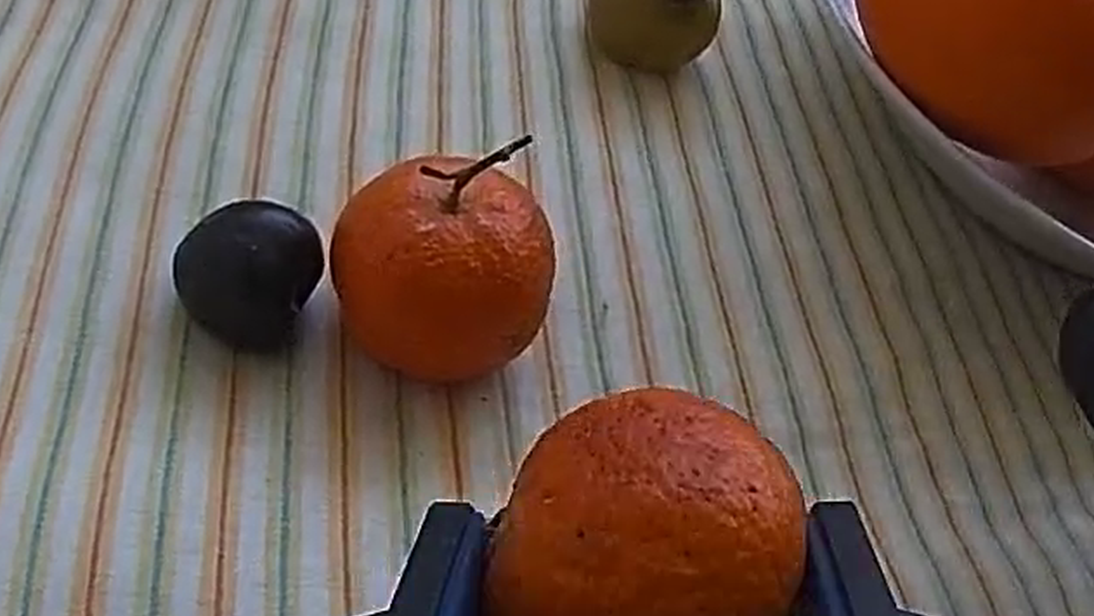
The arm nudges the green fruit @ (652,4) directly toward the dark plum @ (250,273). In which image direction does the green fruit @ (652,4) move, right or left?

left

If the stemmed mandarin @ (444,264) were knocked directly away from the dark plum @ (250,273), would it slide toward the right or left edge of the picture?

right

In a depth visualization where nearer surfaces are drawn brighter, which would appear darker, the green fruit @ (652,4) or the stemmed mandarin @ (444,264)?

the green fruit

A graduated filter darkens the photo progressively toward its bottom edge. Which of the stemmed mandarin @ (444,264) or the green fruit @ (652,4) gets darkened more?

the stemmed mandarin

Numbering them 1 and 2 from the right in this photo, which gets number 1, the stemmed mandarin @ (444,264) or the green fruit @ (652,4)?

the green fruit

